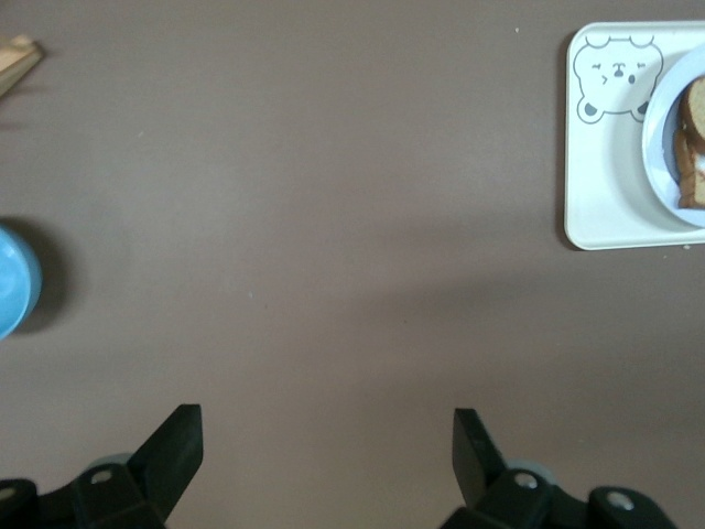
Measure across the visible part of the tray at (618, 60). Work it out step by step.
Physical span ≈ 27.0 cm
Edge pixels: (635, 22), (635, 246)
Span in pixels = 246 − 22 = 224 px
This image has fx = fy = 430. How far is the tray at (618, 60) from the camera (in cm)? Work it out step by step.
Distance from the camera = focal length × physical span / span in pixels = 430 × 27.0 / 224 = 51.8 cm
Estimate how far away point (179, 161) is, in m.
0.481
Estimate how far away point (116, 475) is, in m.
0.107
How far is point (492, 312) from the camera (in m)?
0.541
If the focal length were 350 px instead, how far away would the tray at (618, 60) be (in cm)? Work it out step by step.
Distance from the camera = focal length × physical span / span in pixels = 350 × 27.0 / 224 = 42.2 cm
